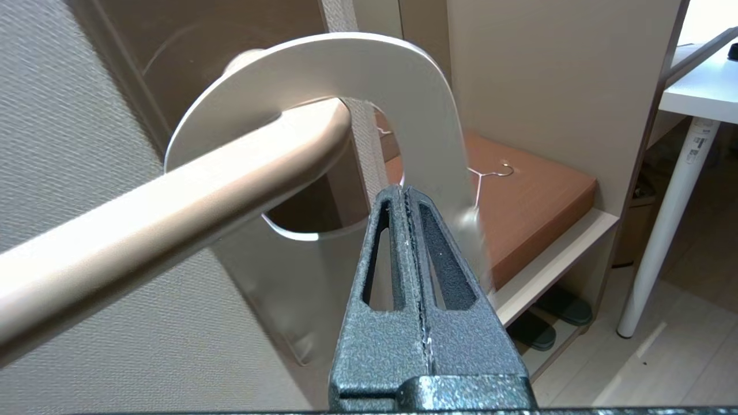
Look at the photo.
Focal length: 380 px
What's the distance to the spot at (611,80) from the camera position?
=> It's about 27 inches away.
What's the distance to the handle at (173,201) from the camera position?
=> It's about 3 inches away.
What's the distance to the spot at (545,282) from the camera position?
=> It's about 29 inches away.
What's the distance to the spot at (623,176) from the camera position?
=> It's about 30 inches away.
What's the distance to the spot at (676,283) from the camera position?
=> It's about 44 inches away.
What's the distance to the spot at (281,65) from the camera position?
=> It's about 4 inches away.
